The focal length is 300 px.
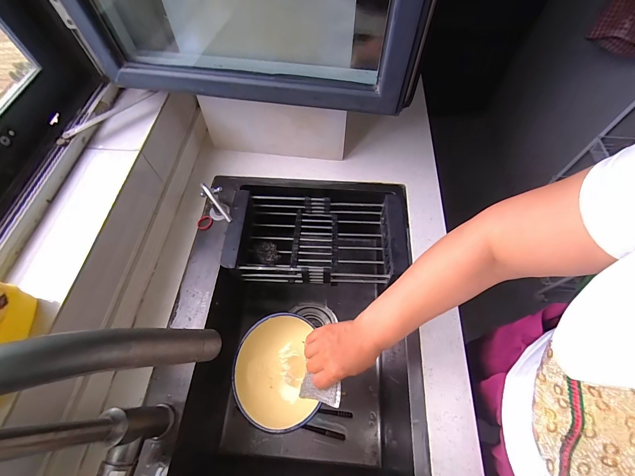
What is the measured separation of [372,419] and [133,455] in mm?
466

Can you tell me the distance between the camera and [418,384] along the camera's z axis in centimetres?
48.8

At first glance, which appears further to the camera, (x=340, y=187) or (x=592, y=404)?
(x=340, y=187)

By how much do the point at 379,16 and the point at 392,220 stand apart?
0.707 m

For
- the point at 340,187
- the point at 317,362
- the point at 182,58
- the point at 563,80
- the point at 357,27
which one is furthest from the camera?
the point at 563,80

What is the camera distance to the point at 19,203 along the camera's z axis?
0.485 m

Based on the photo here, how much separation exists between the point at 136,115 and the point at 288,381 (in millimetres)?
590

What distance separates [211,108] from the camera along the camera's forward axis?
664 mm

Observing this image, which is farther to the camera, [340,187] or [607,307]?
[340,187]

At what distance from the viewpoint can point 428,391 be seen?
484mm

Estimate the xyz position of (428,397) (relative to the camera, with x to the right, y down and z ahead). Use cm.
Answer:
(18.0, 25.6, 47.9)

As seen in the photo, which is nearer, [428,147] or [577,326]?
[577,326]

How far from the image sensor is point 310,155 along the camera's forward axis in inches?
28.88

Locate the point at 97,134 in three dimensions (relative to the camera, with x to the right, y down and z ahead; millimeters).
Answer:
(-428, -202, 579)

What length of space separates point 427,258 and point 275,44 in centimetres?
47.9

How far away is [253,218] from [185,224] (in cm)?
16.1

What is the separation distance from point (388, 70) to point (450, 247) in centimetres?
30.7

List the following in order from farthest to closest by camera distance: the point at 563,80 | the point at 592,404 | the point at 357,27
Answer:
the point at 563,80
the point at 357,27
the point at 592,404

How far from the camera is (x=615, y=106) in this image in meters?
1.523

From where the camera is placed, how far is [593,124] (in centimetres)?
156.3

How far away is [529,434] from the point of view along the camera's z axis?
36.9 cm

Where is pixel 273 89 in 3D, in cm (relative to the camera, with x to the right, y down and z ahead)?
(-7.9, -26.7, 53.5)

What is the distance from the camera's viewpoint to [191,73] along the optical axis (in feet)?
1.768
